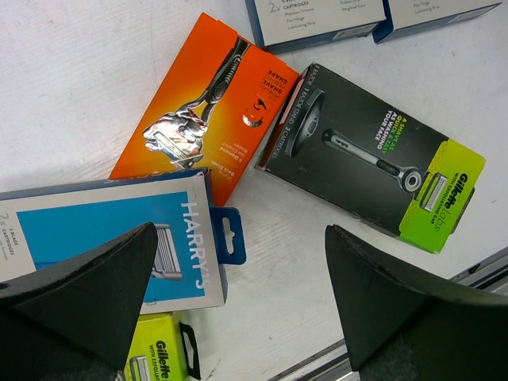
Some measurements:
**Question:** If a banner gradually covered the image from the bottom up, which of the light blue pack located at (51, 224) or the top orange pack located at (223, 91) would be hidden first?
**Answer:** the light blue pack

**Question:** If this photo were printed on thin paper and viewed through the back against a light, would the top orange pack located at (223, 91) appear to the left or right of the light blue pack located at (51, 224)?
**Answer:** left

**Question:** Would it be a mistake to describe the top orange pack located at (223, 91) as being to the right of the light blue pack located at (51, 224) in this photo?
**Answer:** no

